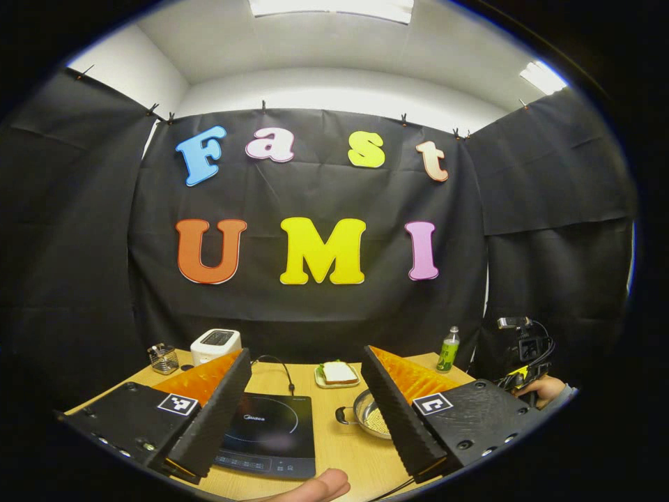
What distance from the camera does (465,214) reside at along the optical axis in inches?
42.41

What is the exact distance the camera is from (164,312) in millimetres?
743

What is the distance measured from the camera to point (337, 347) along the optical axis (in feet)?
2.92

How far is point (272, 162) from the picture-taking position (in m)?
0.91

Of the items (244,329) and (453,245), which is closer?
(244,329)

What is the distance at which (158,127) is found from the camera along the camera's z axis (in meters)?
0.77

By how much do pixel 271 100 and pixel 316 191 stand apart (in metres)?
0.79

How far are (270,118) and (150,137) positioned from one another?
706mm

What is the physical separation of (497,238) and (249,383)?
1.37m

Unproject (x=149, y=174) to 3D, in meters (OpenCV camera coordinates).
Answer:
(-0.915, -0.451, 0.769)

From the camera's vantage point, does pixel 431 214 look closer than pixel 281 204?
No

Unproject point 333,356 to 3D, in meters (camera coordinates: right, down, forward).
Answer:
(0.006, 0.527, 0.882)

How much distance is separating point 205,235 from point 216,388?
2.967 feet

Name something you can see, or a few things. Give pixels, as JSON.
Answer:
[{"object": "induction cooktop", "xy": [268, 434]}]

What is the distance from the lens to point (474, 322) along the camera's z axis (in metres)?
1.03

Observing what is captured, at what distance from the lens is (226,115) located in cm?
88.2

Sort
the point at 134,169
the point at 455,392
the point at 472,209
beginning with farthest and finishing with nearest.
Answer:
the point at 472,209 > the point at 134,169 > the point at 455,392

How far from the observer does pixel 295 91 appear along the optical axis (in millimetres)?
1051
